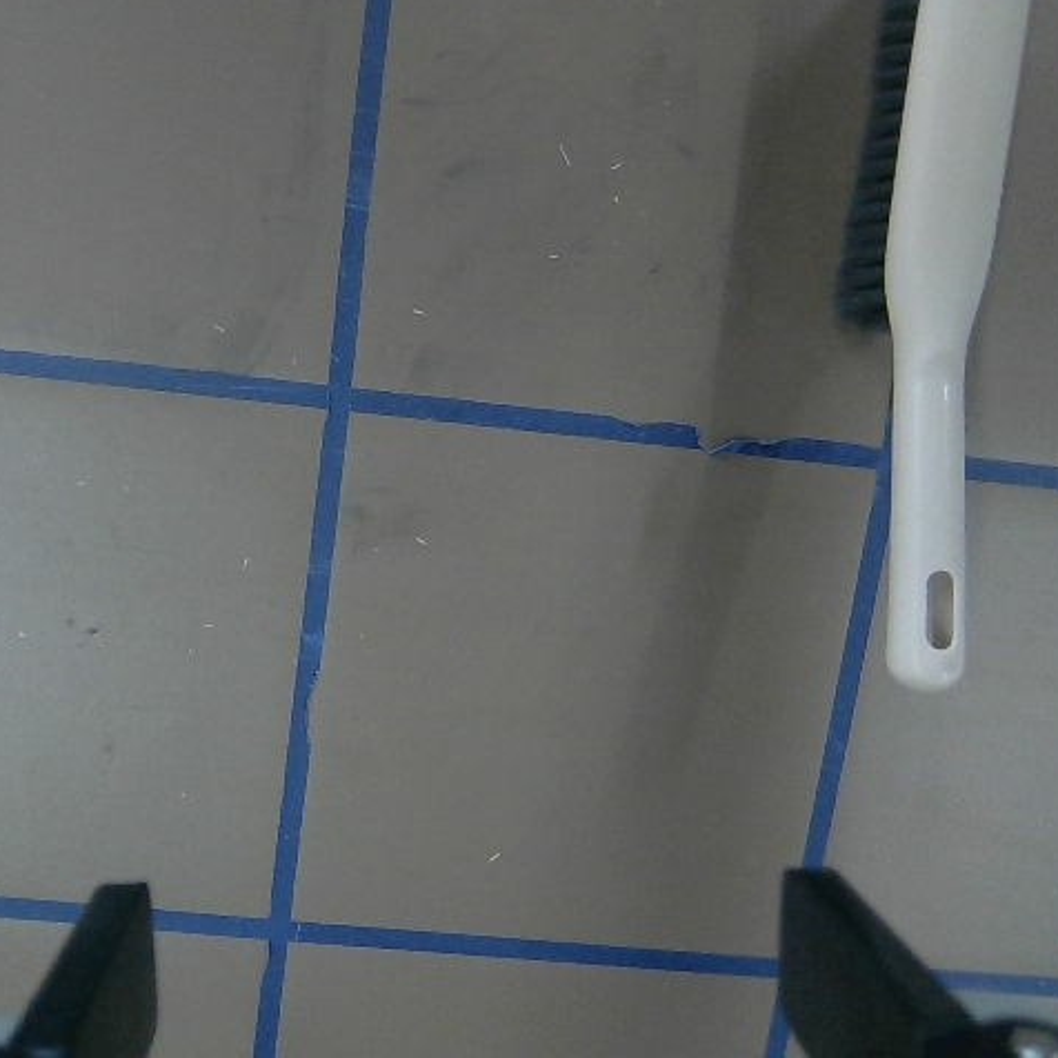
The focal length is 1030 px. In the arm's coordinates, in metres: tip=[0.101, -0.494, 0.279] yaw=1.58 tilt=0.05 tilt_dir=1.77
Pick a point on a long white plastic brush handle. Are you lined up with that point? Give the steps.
Long white plastic brush handle: at (967, 47)
Going straight down, the gripper lands at: (381, 602)
Error right in the image ≈ 0.208 m
Error up in the image ≈ 0.201 m
Image right, in the arm's axes = (cos(yaw), sin(yaw)) = (cos(1.58), sin(1.58)) = (-0.009, 1.000)
Image up, in the arm's axes = (-sin(yaw), cos(yaw)) = (-1.000, -0.009)
Move = error right × image right + error up × image up = 0.208 × (-0.009, 1.000) + 0.201 × (-1.000, -0.009) = (-0.203, 0.206) m
Goal = tip + move = (0.101, -0.494) + (-0.203, 0.206) = (-0.102, -0.288) m
Length of the move = √((-0.203)² + 0.206²) = 0.289 m
Lined up (within 0.02 m)? 0.289 ≥ 0.02, so no
